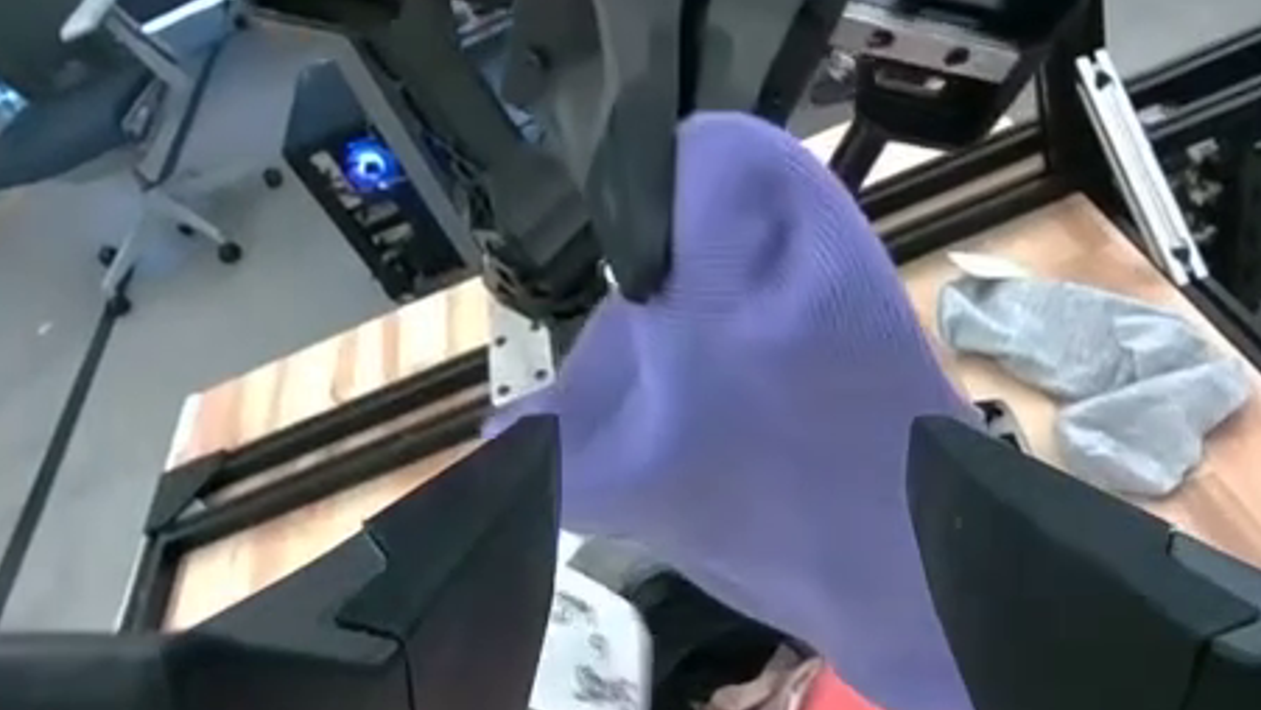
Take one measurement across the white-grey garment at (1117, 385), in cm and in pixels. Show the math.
True span: about 16.3 cm
Endpoints: (977, 277), (1200, 450)
Apparent span = sqrt((1200 - 977)^2 + (450 - 277)^2) = 282 px
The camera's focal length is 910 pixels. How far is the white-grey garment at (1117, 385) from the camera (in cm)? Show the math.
Depth = focal length * true span / apparent span = 910 * 16.3 / 282 = 52.6 cm
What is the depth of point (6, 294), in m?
3.214
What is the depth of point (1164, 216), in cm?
54.7
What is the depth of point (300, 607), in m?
0.061
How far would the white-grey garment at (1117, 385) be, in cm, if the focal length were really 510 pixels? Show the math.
Depth = focal length * true span / apparent span = 510 * 16.3 / 282 = 29.5 cm
